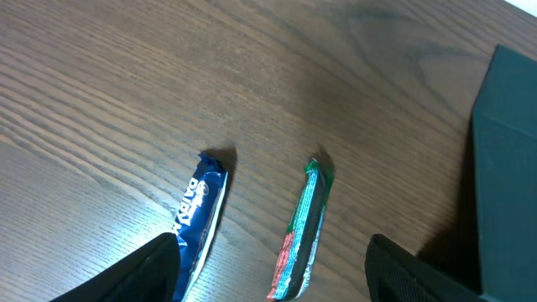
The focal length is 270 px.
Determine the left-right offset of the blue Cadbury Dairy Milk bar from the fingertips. Left by 6.6 cm
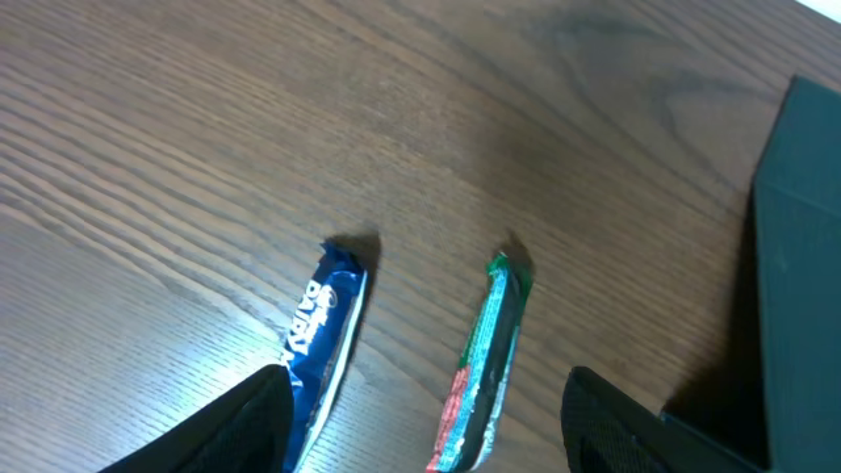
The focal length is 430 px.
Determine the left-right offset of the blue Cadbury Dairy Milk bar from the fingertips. Left by 5.8 cm
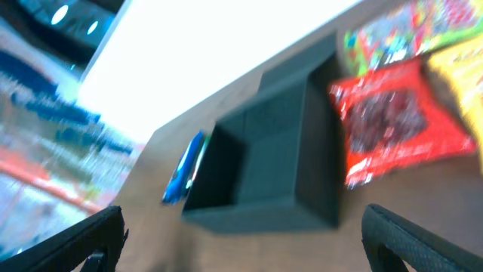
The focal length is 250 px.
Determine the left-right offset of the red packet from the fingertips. Right by 16.2 cm
